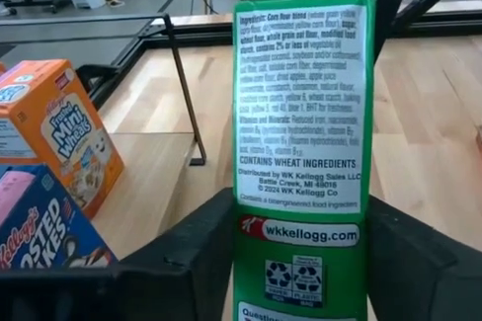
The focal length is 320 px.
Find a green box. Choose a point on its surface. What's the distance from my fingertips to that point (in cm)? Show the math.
Where the fingertips would meet: pixel (293, 202), depth ≈ 11.0 cm
Green box: pixel (304, 122), depth ≈ 8.6 cm
Ahead = object depth − fingertip depth = 8.6 − 11.0 = -2.4 cm
Right of the fingertips ≈ 0.1 cm
Down from the fingertips ≈ -2.5 cm
Straight-line distance = √(ahead² + right² + down²) = √((-2.4)² + 0.1² + (-2.5)²) = 3.5 cm
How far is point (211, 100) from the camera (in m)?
0.495
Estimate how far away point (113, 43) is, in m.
2.863
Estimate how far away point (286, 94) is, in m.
0.087
